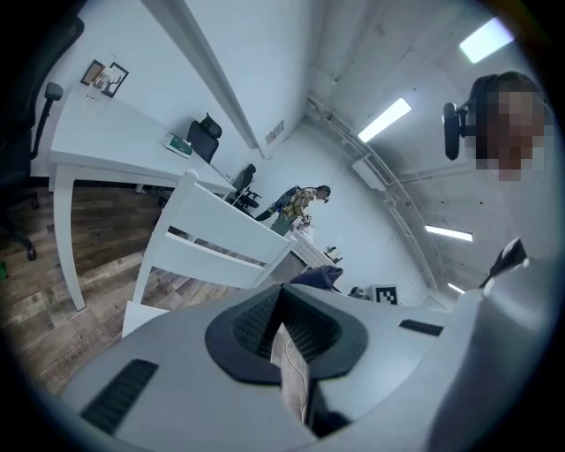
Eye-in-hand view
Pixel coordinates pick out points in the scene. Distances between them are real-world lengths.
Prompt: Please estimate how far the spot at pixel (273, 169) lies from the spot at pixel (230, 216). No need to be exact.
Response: Around 314 centimeters, point to point.

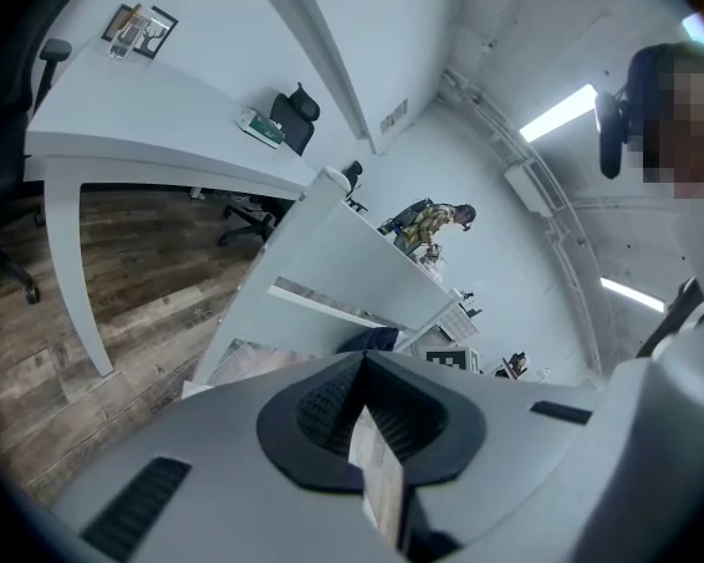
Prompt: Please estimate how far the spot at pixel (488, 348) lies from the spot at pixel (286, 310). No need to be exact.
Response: Around 424 centimeters, point to point.

